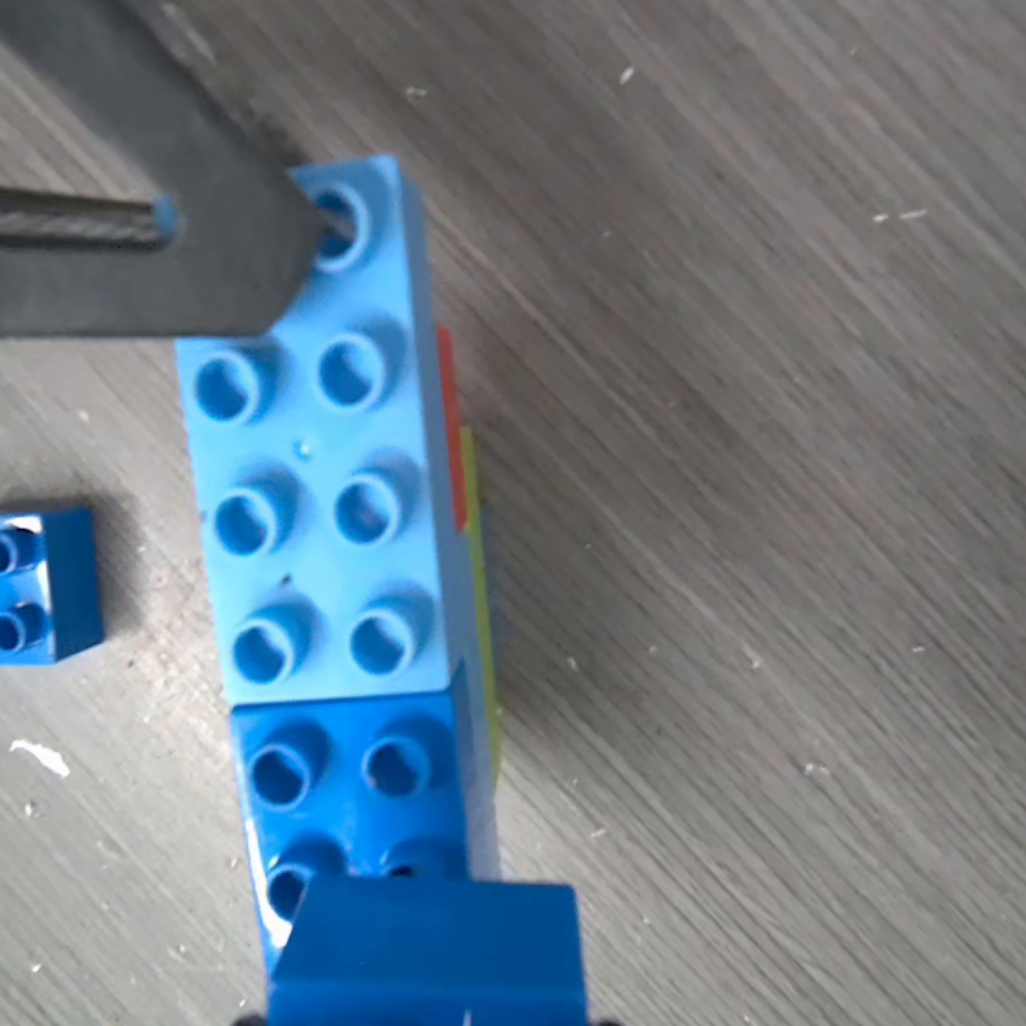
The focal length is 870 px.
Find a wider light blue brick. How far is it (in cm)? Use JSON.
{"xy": [343, 607], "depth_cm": 11.1}
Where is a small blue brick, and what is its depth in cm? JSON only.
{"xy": [430, 1007], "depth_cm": 8.3}
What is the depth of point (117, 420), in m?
0.201
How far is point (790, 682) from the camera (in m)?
0.183
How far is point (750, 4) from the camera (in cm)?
16.7
